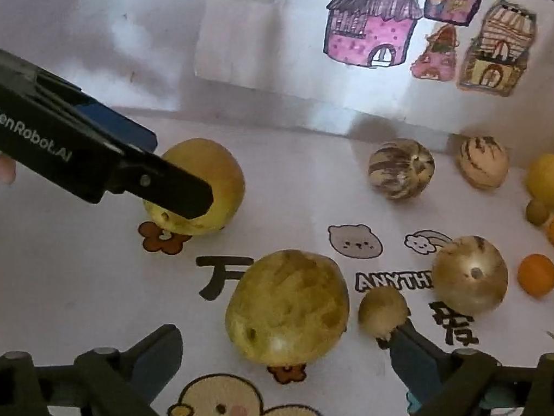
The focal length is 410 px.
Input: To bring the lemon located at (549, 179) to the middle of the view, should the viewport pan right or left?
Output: right
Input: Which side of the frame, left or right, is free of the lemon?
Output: left
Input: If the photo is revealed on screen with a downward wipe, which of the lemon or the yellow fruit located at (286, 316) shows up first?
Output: the lemon
